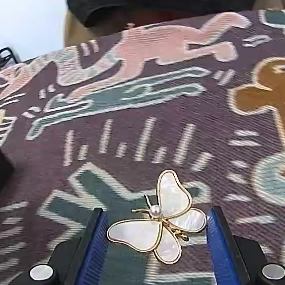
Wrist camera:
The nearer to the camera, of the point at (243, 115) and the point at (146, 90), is the point at (243, 115).
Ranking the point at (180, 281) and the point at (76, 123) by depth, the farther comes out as the point at (76, 123).
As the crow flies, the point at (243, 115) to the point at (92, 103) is 19cm.
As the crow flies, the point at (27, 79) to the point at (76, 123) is 22cm.
